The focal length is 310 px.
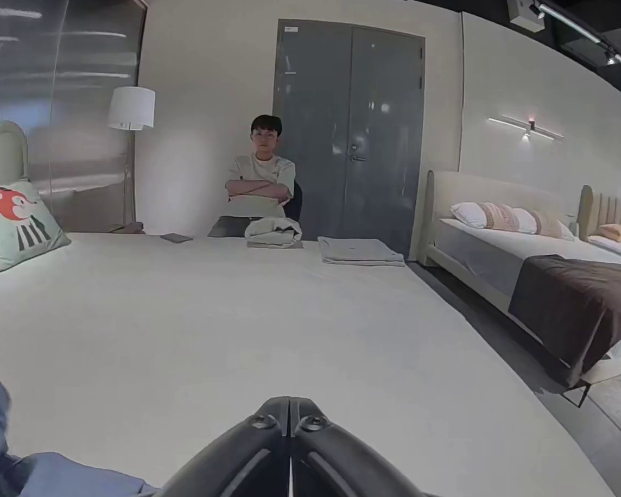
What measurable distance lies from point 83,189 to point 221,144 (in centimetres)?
127.0

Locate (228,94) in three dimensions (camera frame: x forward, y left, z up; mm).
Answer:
(2561, 736, 1429)

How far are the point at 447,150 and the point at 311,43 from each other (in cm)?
167.3

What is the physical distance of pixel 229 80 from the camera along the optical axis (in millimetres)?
2531

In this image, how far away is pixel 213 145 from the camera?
265.1 centimetres

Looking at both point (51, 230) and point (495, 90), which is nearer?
point (51, 230)

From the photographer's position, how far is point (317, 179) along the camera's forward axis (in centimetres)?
282.2

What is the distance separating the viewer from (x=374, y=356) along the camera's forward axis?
51.6cm

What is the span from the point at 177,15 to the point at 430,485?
3606 millimetres

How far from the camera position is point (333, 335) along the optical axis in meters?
0.579

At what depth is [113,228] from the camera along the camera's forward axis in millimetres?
1832

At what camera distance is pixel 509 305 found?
5.060 ft

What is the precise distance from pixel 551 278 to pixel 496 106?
7.637 ft

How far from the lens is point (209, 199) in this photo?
2.754 metres

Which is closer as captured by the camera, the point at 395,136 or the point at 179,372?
the point at 179,372

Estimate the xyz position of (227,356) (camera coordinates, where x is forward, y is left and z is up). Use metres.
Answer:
(0.482, 0.138, -0.180)

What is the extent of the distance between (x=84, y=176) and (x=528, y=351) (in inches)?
125.05

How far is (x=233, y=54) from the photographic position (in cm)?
247.3

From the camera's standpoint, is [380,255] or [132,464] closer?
[132,464]

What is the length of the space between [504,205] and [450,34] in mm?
1840

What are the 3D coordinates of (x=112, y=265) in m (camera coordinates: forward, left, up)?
(0.864, 0.642, -0.049)

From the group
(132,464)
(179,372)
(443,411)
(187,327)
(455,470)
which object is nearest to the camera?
(132,464)

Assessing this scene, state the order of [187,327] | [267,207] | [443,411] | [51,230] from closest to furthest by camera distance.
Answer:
[443,411] < [187,327] < [51,230] < [267,207]
